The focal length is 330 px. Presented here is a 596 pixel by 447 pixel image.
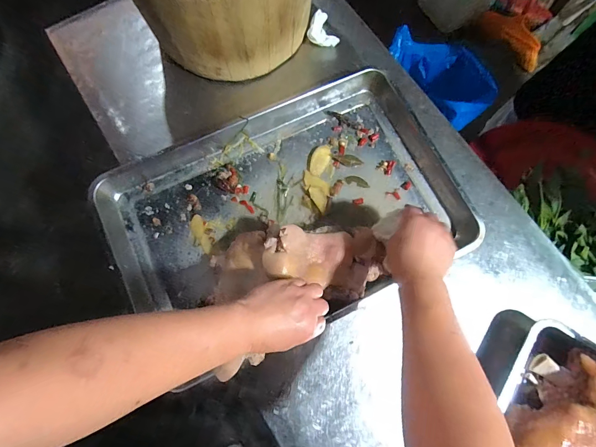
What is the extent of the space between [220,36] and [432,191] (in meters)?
0.458

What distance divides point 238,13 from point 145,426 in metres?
0.610

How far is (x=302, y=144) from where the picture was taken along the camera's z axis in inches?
25.06

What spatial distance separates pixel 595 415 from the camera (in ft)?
1.481

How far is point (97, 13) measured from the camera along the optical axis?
0.697m

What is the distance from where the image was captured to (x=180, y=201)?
0.603 metres

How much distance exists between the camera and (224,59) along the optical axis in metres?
0.592

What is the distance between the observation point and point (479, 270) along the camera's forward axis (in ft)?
1.915

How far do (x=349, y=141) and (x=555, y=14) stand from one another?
165.3 cm

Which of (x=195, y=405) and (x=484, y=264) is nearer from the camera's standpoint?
(x=195, y=405)

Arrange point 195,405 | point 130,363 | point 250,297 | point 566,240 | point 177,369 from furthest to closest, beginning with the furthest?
point 566,240 → point 195,405 → point 250,297 → point 177,369 → point 130,363

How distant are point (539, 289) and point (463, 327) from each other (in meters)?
0.157

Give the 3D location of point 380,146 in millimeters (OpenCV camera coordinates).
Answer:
(161, -149, 636)

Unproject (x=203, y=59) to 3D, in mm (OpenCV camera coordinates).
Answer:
(-170, -295, 587)

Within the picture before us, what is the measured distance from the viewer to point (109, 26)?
2.260 ft

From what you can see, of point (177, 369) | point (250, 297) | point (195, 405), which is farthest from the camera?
point (195, 405)

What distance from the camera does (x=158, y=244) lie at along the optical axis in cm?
58.1

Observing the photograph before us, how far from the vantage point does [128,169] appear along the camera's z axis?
585mm

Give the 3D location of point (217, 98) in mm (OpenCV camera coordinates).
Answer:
(-166, -257, 672)

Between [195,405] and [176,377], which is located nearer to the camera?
[176,377]

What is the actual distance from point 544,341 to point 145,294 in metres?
0.662

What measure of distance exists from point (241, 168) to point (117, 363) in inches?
16.39

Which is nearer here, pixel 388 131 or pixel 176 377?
pixel 176 377
